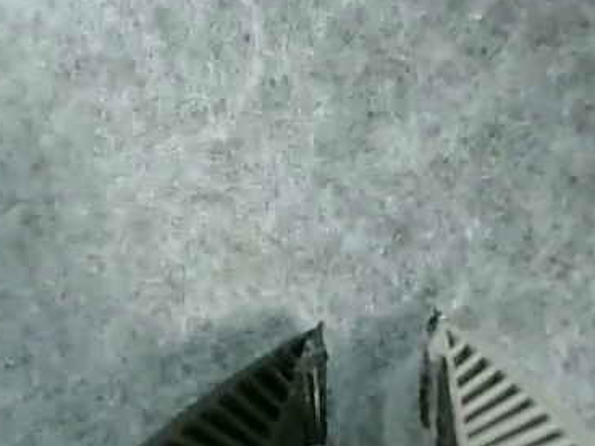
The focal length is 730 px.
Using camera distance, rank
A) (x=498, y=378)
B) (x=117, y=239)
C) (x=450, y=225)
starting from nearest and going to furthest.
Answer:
(x=498, y=378)
(x=450, y=225)
(x=117, y=239)

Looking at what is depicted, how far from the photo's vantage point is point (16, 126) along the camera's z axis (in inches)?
5.93

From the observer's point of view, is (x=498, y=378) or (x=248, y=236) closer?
(x=498, y=378)

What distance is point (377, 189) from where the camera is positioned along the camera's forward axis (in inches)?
4.96

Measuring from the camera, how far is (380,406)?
0.124 meters

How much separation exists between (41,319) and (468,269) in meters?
0.083

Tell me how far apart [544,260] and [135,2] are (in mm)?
90

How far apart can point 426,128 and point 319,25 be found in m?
0.027

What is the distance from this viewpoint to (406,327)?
0.123m

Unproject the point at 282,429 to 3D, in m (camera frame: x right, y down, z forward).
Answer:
(-0.002, 0.029, 0.104)

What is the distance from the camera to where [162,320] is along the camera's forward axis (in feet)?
0.454

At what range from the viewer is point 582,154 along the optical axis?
0.377ft

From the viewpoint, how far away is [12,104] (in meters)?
0.151

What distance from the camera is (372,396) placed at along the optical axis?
12.5 cm

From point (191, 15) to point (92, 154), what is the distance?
32 millimetres

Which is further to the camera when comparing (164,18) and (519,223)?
(164,18)

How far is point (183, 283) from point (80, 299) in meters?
0.022

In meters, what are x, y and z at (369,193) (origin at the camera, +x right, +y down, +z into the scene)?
(0.013, -0.005, 0.126)

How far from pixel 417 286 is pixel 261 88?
0.150ft

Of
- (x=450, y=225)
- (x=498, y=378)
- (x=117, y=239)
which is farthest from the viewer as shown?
(x=117, y=239)

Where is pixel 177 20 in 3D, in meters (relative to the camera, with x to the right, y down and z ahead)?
(-0.022, -0.038, 0.140)

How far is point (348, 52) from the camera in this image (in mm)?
129

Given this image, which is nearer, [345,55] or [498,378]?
[498,378]
